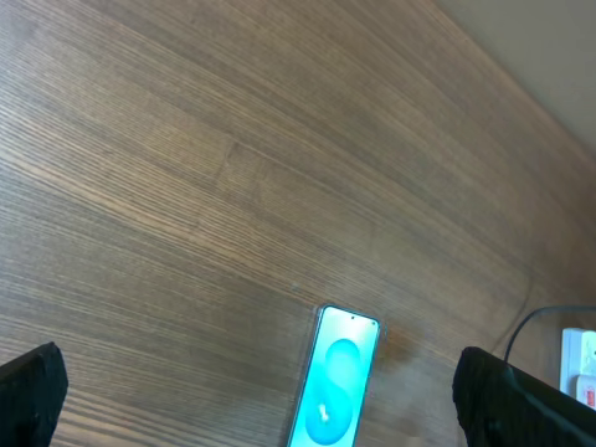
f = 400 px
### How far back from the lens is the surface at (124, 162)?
0.294 metres

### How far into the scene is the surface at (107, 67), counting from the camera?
0.292 metres

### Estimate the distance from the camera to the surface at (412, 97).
0.457 metres

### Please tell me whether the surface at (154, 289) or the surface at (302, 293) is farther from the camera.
the surface at (302, 293)

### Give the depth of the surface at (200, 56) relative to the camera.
0.331 metres

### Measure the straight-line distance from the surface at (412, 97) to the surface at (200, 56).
0.244 metres

